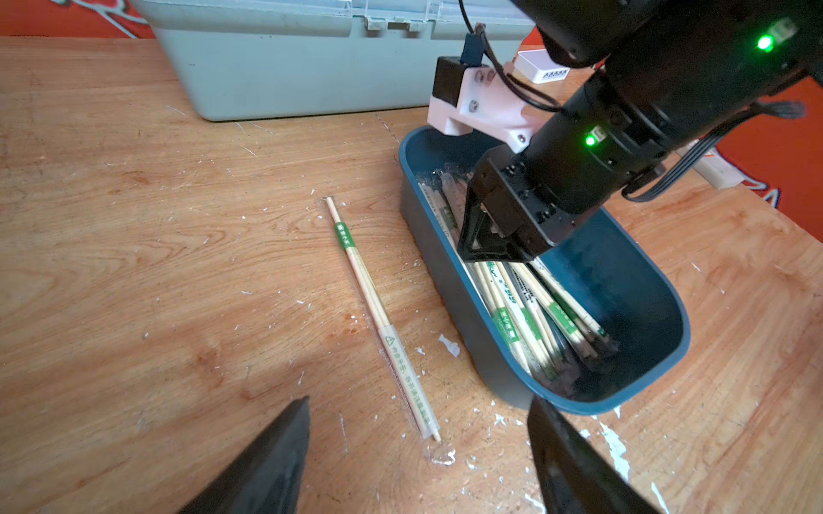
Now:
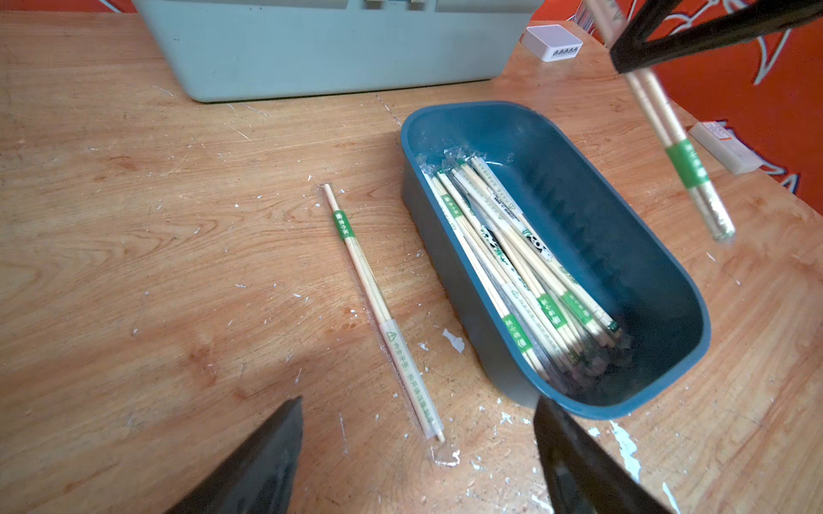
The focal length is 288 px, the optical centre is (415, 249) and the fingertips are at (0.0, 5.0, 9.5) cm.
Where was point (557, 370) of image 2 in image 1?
[548, 370]
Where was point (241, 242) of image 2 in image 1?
[248, 252]
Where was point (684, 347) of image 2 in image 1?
[666, 349]
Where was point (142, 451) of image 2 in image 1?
[152, 448]
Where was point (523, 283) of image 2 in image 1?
[515, 290]
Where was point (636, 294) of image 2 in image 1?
[623, 301]
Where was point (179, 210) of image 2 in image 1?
[189, 222]
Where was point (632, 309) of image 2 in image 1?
[619, 316]
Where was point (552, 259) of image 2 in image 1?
[543, 267]
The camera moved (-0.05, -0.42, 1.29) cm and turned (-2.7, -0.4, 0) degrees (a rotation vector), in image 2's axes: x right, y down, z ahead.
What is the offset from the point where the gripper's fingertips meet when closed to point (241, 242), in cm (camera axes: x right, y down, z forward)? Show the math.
Match in image 1: (248, 252)
Lens distortion: small, but non-square pixels can throw off triangulation
Estimated depth: about 22.0 cm
Right of the camera = (x - centre x) * depth / focal length = (241 - 415) * 22.0 / 288 = -13.3 cm
Down from the camera = (y - centre y) * depth / focal length = (242 - 249) * 22.0 / 288 = -0.5 cm
From the fingertips = (right, down, depth) - fingertips = (-13.3, -0.5, 22.0) - (0.0, 5.0, 9.5) = (-13.3, -5.5, 12.5) cm
Is that point where the fingertips would close? no
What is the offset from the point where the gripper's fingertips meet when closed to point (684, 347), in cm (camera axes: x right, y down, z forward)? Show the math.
Match in image 1: (666, 349)
Lens distortion: small
Corrected for the turn = (666, 349) rotated by (2.7, 0.4, 0) degrees = (666, 335)
Shift in x = 666 - 684 = -18 px
Pixels from centre = 666 - 415 = 251 px
Depth = (focal length * move right - pixels from centre * move ahead) / shift = (288 * (-0.05) - 251 * 1.29) / (-18) = (-14.4 - 323.79) / (-18) = -338.19 / (-18) = 18.8 cm
Right of the camera: about 17.6 cm
Down from the camera: about 6.0 cm
From the fingertips = (right, down, depth) - fingertips = (17.6, 6.0, 18.8) - (0.0, 5.0, 9.5) = (17.6, 1.0, 9.3) cm
Is that point where the fingertips would close? no
